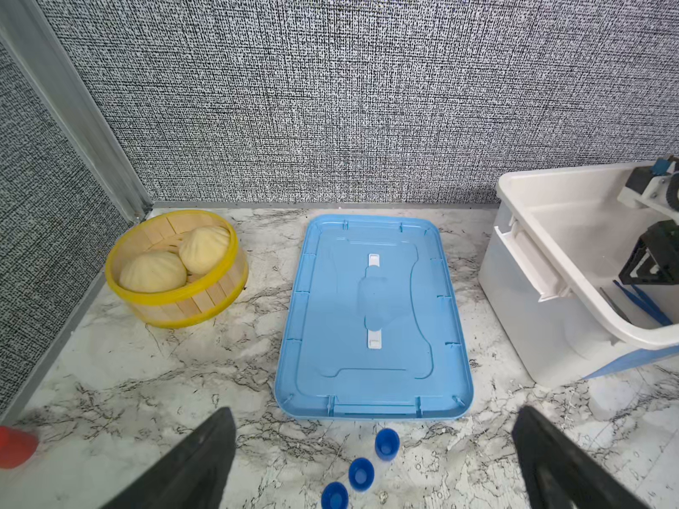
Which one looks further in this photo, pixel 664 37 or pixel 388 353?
pixel 664 37

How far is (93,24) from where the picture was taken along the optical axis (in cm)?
44.9

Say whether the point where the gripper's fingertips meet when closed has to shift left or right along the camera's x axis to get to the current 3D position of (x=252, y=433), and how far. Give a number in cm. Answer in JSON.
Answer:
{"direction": "left", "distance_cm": 10.7}

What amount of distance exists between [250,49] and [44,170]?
347 millimetres

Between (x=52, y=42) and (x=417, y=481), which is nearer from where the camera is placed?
(x=417, y=481)

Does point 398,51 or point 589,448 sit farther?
point 398,51

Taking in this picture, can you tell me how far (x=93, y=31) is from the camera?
454mm

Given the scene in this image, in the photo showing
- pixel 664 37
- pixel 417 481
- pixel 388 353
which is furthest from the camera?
pixel 664 37

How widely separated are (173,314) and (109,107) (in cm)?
36.0

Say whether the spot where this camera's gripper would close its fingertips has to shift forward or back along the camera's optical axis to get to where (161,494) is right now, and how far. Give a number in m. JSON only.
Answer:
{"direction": "back", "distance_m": 0.025}

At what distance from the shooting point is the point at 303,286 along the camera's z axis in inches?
17.80

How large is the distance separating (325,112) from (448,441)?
0.506 metres

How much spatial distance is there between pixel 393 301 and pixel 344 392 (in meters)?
0.144

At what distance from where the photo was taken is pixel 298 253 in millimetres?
507

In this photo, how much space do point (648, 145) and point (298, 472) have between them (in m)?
0.839

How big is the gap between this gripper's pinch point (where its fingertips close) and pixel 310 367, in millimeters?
293

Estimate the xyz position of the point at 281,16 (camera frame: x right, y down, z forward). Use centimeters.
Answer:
(-8.0, -32.0, 43.0)

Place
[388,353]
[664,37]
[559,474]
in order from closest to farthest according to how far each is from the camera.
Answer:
[559,474]
[388,353]
[664,37]

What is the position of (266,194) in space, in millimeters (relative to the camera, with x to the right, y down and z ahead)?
(-148, -118, 627)

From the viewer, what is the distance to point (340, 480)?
11.60 inches

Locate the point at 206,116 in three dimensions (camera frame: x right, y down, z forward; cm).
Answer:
(-22.5, -22.4, 52.9)

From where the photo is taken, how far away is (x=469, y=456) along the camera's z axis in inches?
11.80

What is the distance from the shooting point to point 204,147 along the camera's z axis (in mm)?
568

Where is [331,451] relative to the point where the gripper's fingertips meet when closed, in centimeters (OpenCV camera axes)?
(-1.9, 15.1, 22.1)

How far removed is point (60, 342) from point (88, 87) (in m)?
0.368

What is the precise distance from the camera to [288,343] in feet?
1.276

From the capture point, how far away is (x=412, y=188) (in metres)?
0.609
